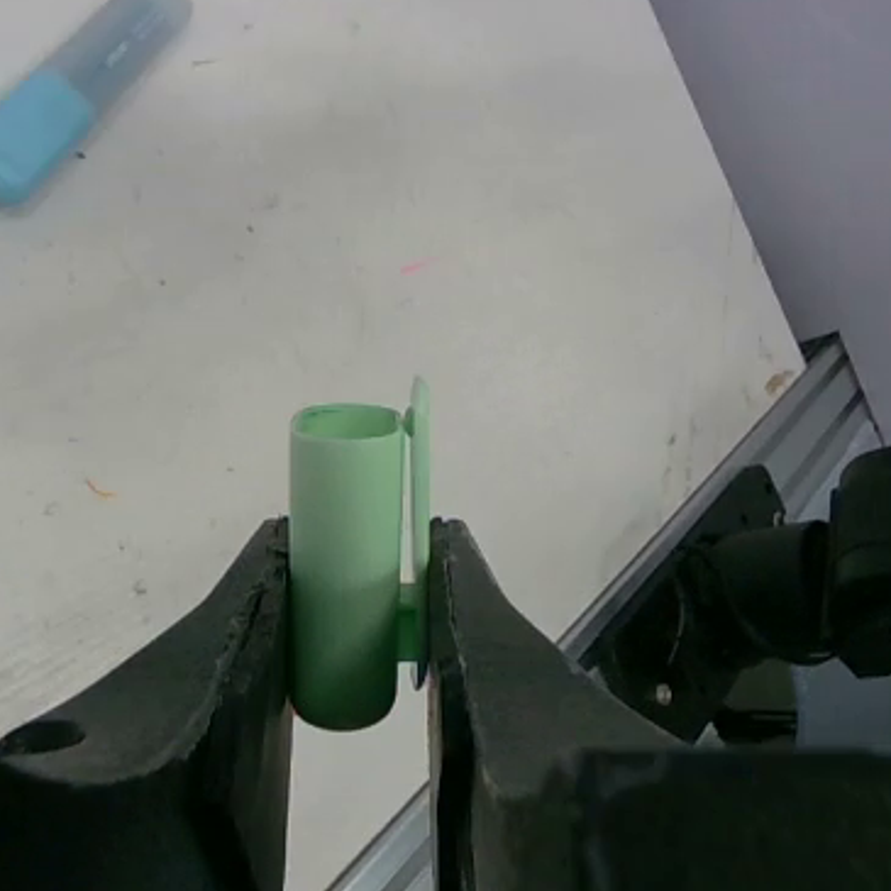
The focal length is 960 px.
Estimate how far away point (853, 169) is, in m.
0.646
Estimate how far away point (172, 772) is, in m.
0.061
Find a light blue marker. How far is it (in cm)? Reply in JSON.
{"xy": [47, 115], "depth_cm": 28.5}
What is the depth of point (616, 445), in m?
0.478
